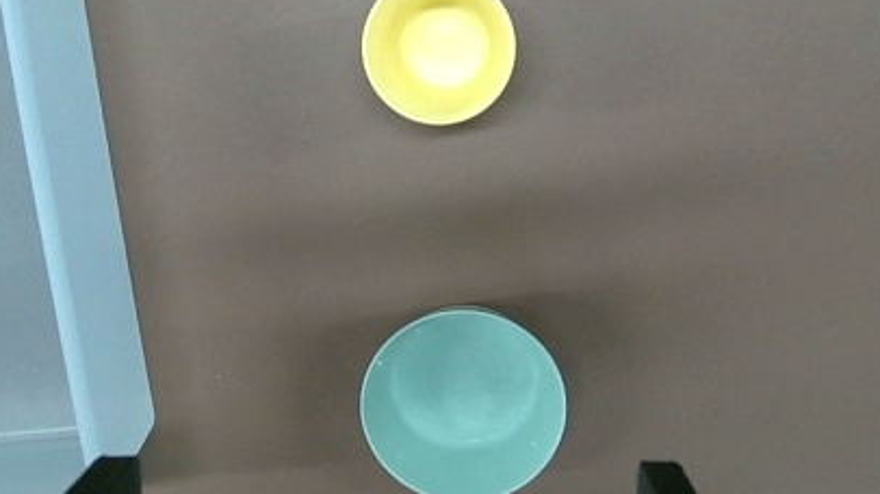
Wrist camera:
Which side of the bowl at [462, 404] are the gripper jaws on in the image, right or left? left
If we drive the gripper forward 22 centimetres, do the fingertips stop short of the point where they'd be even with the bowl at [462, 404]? Yep
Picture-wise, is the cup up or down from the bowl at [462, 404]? up
